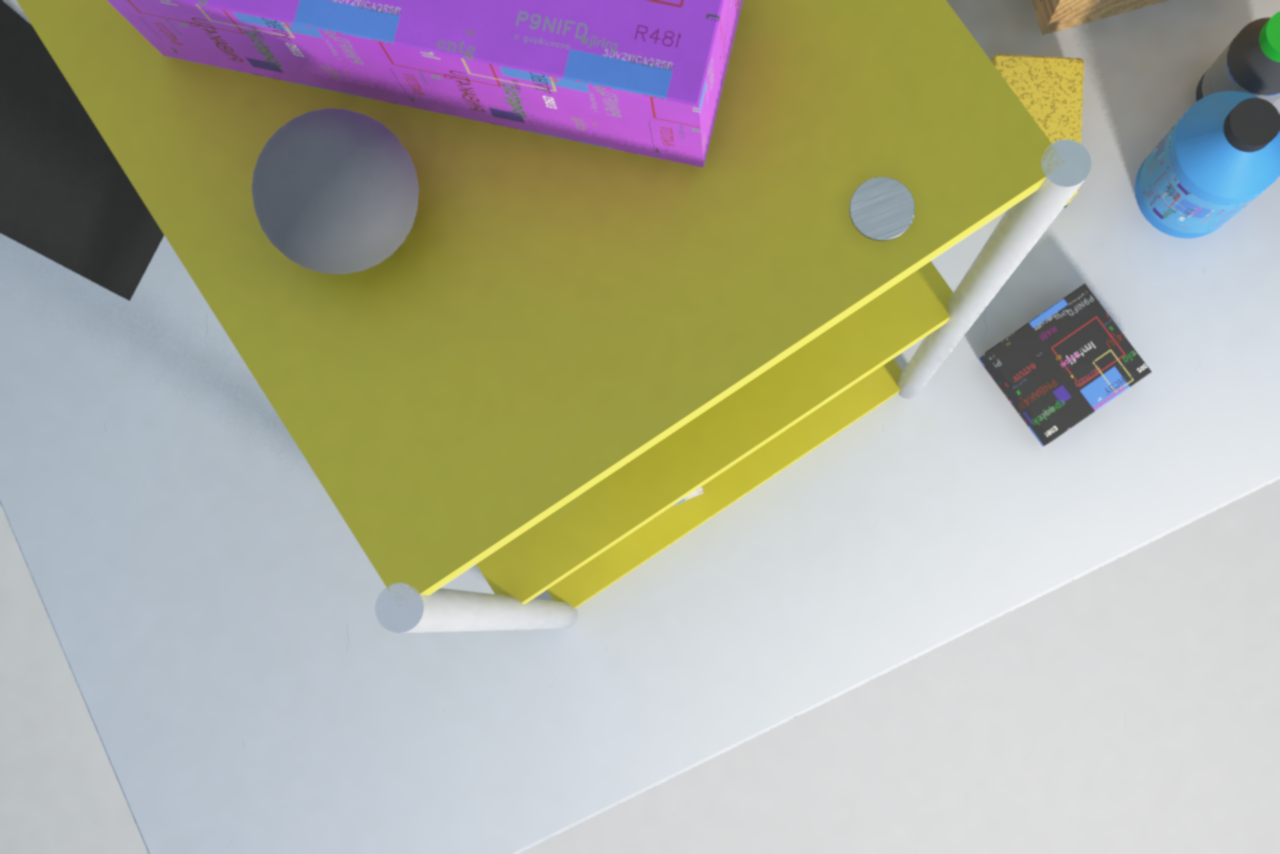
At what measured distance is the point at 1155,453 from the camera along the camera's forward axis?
3.430ft

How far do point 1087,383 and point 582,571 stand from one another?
361 millimetres

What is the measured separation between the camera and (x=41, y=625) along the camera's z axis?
198.6 centimetres

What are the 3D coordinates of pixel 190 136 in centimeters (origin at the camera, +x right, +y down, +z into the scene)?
(-16.6, -10.8, 56.9)

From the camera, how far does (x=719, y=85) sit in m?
0.543

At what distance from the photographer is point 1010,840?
1.874m

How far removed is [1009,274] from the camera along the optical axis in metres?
0.688

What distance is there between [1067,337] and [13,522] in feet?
2.442

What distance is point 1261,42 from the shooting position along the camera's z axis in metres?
0.967

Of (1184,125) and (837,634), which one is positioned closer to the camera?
(1184,125)

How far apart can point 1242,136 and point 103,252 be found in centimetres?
68.2

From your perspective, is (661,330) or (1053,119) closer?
(661,330)

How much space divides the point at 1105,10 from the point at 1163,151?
0.134 metres

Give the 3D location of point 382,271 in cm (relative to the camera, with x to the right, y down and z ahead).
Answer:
(-9.3, -5.6, 55.8)

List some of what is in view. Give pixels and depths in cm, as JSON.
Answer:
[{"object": "coin", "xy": [882, 208], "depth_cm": 54.7}, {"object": "bottle", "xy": [1210, 164], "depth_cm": 95.2}]

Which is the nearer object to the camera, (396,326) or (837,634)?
(396,326)

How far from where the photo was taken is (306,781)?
1.054 meters

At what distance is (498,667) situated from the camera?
105.6 cm
